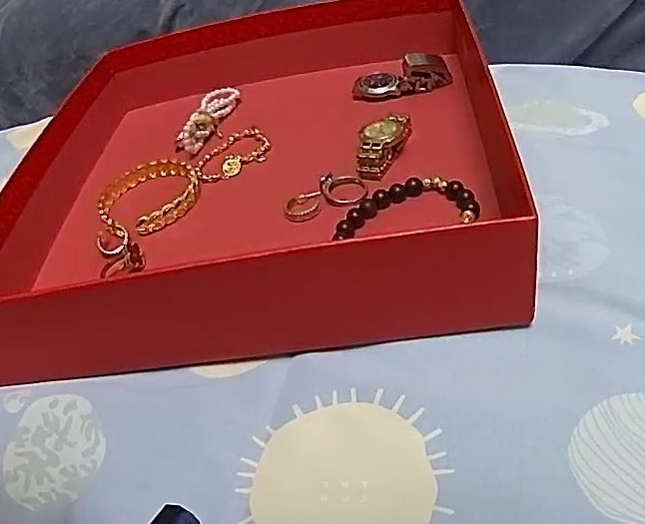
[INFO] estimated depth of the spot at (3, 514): 20.2 cm
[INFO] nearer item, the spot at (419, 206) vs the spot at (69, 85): the spot at (419, 206)
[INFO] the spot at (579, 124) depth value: 30.4 cm
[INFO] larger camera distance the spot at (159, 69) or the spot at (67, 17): the spot at (67, 17)
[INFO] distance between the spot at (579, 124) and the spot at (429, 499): 22.2 cm
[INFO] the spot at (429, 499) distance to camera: 17.6 cm
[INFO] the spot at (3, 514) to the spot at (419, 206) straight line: 21.9 cm
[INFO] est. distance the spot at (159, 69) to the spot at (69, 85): 60.0 cm
